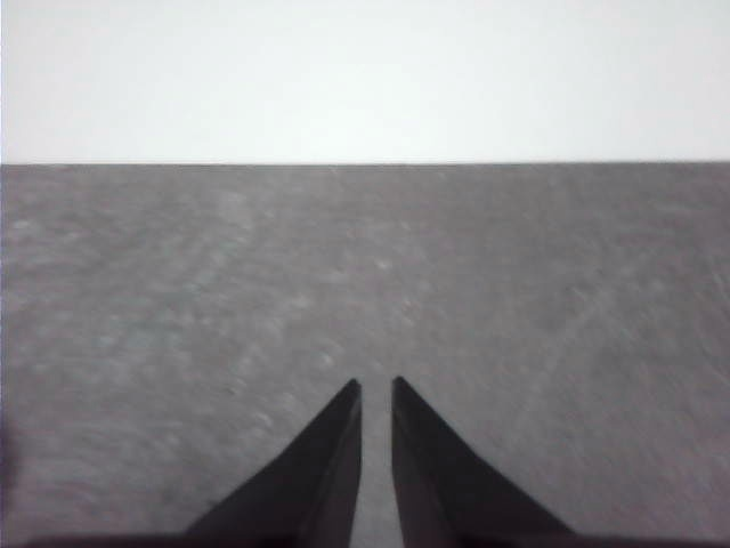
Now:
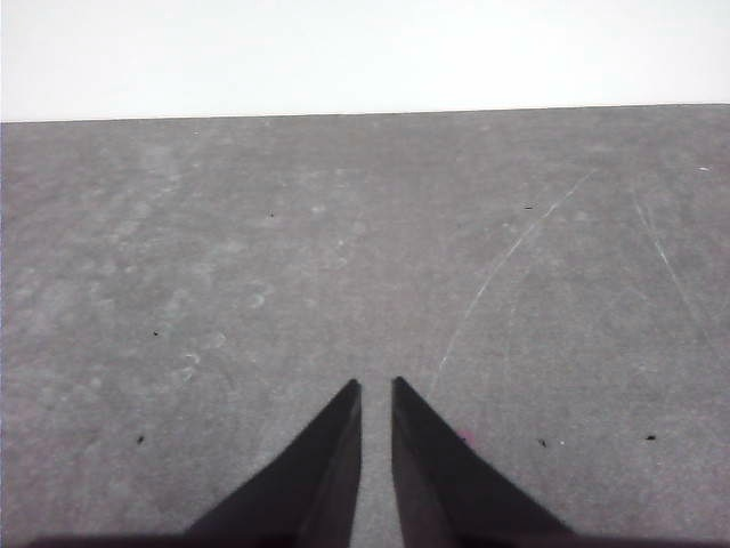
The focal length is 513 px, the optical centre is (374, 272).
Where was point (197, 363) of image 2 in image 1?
[267, 424]
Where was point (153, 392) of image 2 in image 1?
[225, 451]
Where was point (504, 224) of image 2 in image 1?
[574, 289]
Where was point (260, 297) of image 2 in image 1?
[327, 356]
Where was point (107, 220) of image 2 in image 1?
[186, 268]
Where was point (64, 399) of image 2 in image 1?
[142, 452]
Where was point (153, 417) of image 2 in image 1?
[224, 478]
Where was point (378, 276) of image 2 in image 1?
[443, 341]
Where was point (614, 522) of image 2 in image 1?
out of view
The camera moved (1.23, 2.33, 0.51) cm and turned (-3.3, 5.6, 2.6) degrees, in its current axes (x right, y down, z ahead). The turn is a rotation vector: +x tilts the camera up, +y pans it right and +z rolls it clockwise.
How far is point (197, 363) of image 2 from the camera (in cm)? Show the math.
Match in image 1: (267, 424)
Lens distortion: small
Without the rotation = (267, 424) rotated by (3.3, -5.6, -2.6) degrees = (222, 402)
Disparity in y = 402 - 363 = 39 px
Pixels from centre = 402 - 272 = 130 px
Depth = (focal length * move down - pixels from centre * move ahead) / disparity = (513 * 2.33 - 130 * 0.51) / 39 = (1195.29 - 66.3) / 39 = 1128.99 / 39 = 28.9 cm
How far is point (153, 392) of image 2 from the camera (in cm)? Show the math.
Match in image 1: (225, 451)
Lens distortion: small
Without the rotation = (225, 451) rotated by (3.3, -5.6, -2.6) degrees = (180, 432)
Disparity in y = 432 - 392 = 40 px
Pixels from centre = 432 - 272 = 160 px
Depth = (focal length * move down - pixels from centre * move ahead) / disparity = (513 * 2.33 - 160 * 0.51) / 40 = (1195.29 - 81.6) / 40 = 1113.69 / 40 = 27.8 cm
